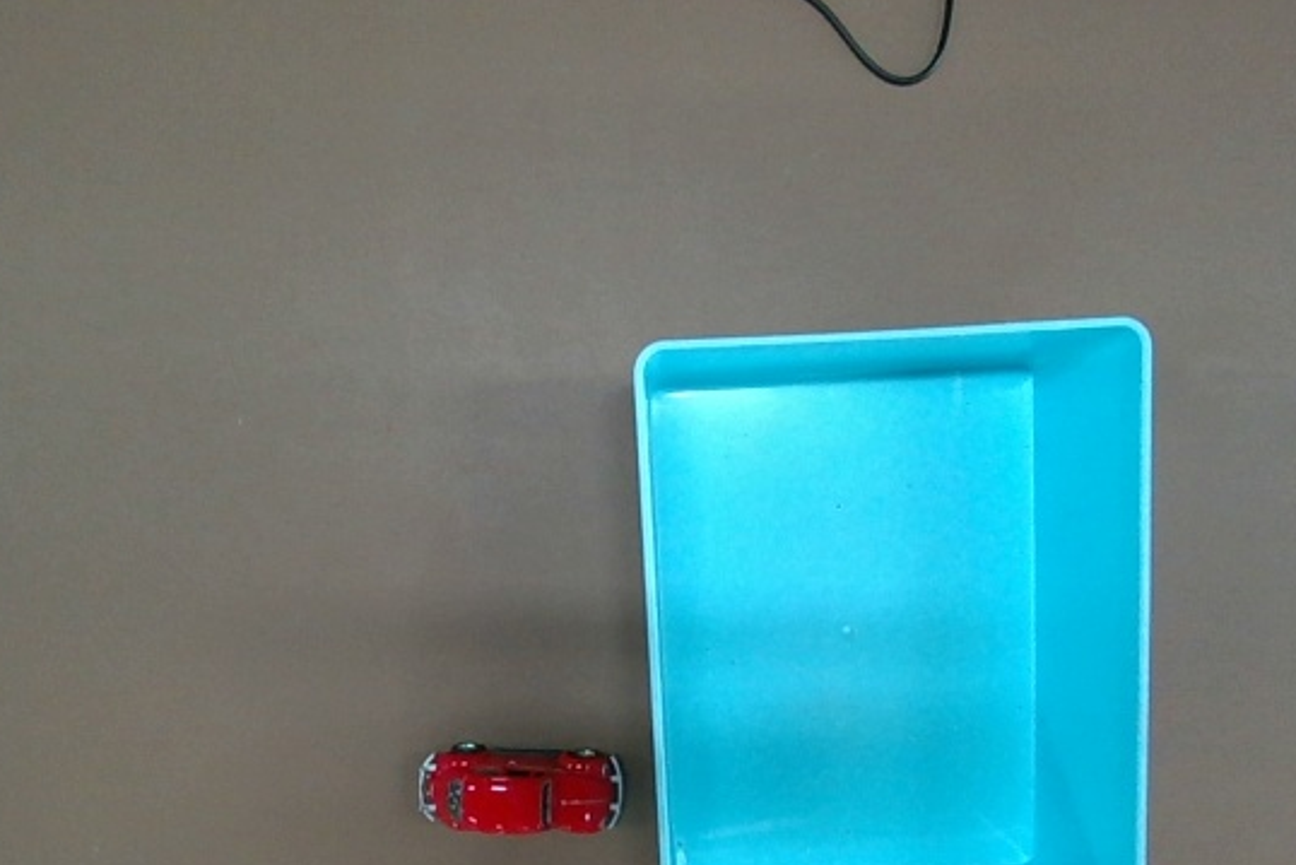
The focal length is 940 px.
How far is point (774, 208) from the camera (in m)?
0.52
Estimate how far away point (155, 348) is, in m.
0.52
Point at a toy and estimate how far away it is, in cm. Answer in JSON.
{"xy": [523, 791], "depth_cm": 51.4}
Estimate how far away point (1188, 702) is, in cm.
55.3
